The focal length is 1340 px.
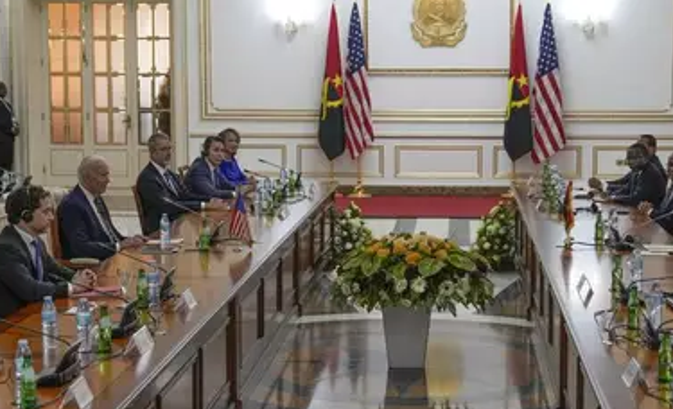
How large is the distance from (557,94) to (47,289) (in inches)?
364

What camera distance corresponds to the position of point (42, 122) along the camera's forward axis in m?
15.2

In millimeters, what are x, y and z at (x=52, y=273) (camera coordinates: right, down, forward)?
(-1356, 330, 6462)

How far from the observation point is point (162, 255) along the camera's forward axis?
711 centimetres

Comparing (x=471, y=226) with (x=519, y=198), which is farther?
(x=471, y=226)

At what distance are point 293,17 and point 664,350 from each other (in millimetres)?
10542

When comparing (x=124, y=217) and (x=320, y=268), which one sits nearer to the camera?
(x=320, y=268)

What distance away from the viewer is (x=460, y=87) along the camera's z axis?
14.5 m

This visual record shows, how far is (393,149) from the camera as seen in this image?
14.7 metres

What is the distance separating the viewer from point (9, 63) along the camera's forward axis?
14.8m

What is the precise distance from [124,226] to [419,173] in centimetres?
332

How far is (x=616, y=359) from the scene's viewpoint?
4793mm

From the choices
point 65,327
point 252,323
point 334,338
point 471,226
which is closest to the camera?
point 65,327

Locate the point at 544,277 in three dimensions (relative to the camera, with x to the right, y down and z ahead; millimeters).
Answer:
(1216, 425, 7839)

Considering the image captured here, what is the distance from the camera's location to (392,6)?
14503 mm

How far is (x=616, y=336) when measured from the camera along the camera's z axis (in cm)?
513

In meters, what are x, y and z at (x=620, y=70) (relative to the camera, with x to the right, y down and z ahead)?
(3.04, -1.43, 14.34)

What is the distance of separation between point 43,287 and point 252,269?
127cm

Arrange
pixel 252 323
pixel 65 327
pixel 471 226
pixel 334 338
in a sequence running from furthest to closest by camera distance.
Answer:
pixel 471 226
pixel 334 338
pixel 252 323
pixel 65 327

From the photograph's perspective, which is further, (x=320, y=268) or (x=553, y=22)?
(x=553, y=22)

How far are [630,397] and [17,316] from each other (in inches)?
102

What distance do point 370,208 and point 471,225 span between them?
1.37 m

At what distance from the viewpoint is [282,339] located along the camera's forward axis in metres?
8.28
